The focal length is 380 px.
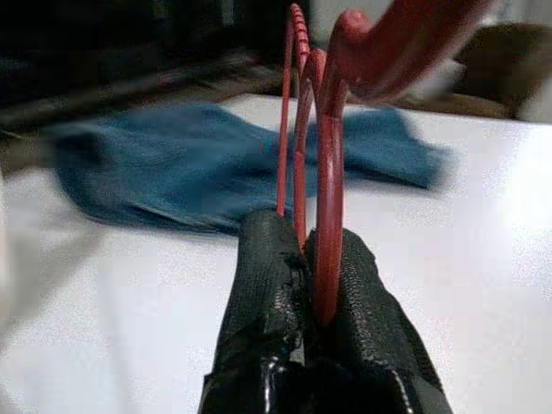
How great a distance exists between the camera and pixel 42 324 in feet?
0.91

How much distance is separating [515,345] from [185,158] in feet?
1.19

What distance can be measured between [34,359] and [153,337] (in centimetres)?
8.0

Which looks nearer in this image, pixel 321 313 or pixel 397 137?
pixel 321 313

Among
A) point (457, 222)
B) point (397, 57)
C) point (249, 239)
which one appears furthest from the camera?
point (457, 222)

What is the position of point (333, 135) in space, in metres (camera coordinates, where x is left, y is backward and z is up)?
(-0.010, -0.065, 0.012)

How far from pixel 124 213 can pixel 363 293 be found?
1.246ft

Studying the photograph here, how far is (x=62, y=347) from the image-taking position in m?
0.26

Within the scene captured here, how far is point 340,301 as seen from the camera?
0.06 meters

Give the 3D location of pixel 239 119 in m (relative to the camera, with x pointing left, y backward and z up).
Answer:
(0.052, -0.537, 0.125)

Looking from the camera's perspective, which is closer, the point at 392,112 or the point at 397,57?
the point at 397,57

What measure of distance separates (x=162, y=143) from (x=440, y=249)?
319 millimetres

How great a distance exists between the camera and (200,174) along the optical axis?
0.42 metres

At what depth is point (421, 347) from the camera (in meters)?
0.06

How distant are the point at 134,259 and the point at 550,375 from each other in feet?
1.05

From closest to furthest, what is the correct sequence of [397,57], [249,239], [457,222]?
[397,57], [249,239], [457,222]

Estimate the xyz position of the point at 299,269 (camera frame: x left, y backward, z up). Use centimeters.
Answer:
(-0.4, -6.9, -1.2)

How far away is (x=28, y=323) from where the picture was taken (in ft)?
0.92

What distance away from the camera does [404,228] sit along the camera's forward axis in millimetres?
349

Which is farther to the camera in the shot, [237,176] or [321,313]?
[237,176]

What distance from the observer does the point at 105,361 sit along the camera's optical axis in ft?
0.80

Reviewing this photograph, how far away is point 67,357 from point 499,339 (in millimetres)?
285

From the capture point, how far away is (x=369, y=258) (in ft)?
0.24
